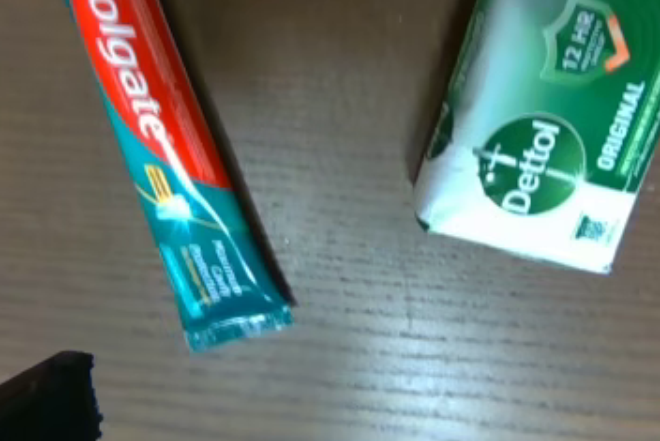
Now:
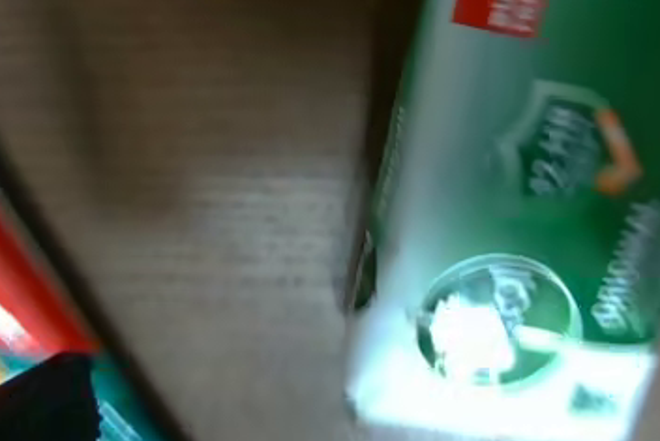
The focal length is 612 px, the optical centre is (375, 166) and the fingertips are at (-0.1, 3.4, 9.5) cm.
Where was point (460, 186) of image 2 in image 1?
[518, 61]
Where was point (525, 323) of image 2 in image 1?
[552, 165]
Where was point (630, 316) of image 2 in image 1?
[620, 165]
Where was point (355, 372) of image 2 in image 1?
[429, 199]
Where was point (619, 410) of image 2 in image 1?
[609, 239]
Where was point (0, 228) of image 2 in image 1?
[185, 84]
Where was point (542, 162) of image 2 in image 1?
[572, 48]
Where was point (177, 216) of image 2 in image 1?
[297, 98]
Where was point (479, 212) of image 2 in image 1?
[528, 80]
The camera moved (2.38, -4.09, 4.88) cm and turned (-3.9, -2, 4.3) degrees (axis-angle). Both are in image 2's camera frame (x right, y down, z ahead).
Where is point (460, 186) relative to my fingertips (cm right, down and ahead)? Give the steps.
Same point in image 1: (518, 61)
Lens distortion: small
Without the rotation = (518, 61) rotated by (3.9, 2, -4.3) degrees = (533, 5)
Parallax in y = 5 − 186 = -181 px
Pixels from centre = 5 − 166 = -161 px
Depth = (focal length × move down − pixels from centre × move ahead) ÷ parallax = (612 × (-4.09) − (-161) × 4.88) ÷ (-181) = (-2503.08 − (-785.68)) ÷ (-181) = -1717.4 ÷ (-181) = 9.5 cm
Right of the camera = (x − centre x) × depth ÷ focal length = (460 − 375) × 9.5 ÷ 612 = 1.3 cm
Down from the camera = (y − centre y) × depth ÷ focal length = (186 − 166) × 9.5 ÷ 612 = 0.3 cm
From the fingertips = (right, down, depth) − fingertips = (1.3, 0.3, 9.5) − (-0.1, 3.4, 9.5) = (1.4, -3.1, 0.0) cm
Between the fingers? no
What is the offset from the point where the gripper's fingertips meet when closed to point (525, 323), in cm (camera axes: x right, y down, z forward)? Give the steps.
Same point in image 1: (552, 165)
Lens distortion: small
Without the rotation = (552, 165) rotated by (3.9, 2, -4.3) degrees = (574, 109)
Parallax in y = 109 − 323 = -214 px
Pixels from centre = 109 − 166 = -57 px
Depth = (focal length × move down − pixels from centre × move ahead) ÷ parallax = (612 × (-4.09) − (-57) × 4.88) ÷ (-214) = (-2503.08 − (-278.16)) ÷ (-214) = -2224.92 ÷ (-214) = 10.4 cm
Right of the camera = (x − centre x) × depth ÷ focal length = (525 − 375) × 10.4 ÷ 612 = 2.5 cm
Down from the camera = (y − centre y) × depth ÷ focal length = (323 − 166) × 10.4 ÷ 612 = 2.7 cm
From the fingertips = (right, down, depth) − fingertips = (2.5, 2.7, 10.4) − (-0.1, 3.4, 9.5) = (2.6, -0.7, 0.9) cm
Between the fingers? maybe
